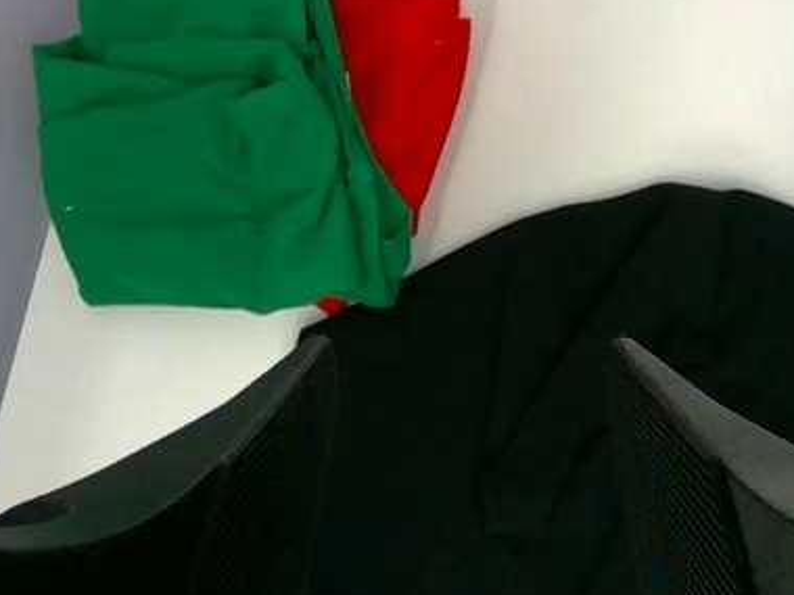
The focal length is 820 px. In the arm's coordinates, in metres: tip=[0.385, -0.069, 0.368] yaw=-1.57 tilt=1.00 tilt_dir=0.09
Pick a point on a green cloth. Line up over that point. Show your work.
Green cloth: pixel (214, 176)
Spot straight below the gripper: (549, 354)
Offset right in the image: about -0.194 m
Offset up in the image: about 0.105 m
Image right, in the arm's axes = (cos(yaw), sin(yaw)) = (cos(-1.57), sin(-1.57)) = (0.001, -1.000)
Image up, in the arm's axes = (-sin(yaw), cos(yaw)) = (1.000, 0.001)
Move = offset right * image right + offset up * image up = -0.194 * (0.001, -1.000) + 0.105 * (1.000, 0.001) = (0.105, 0.194) m
Target = tip + move = (0.385, -0.069) + (0.105, 0.194) = (0.490, 0.125) m
Length of the move = sqrt(0.105^2 + 0.194^2) = 0.221 m
Lined up to begin with (within 0.02 m)? 0.221 >= 0.02, so no
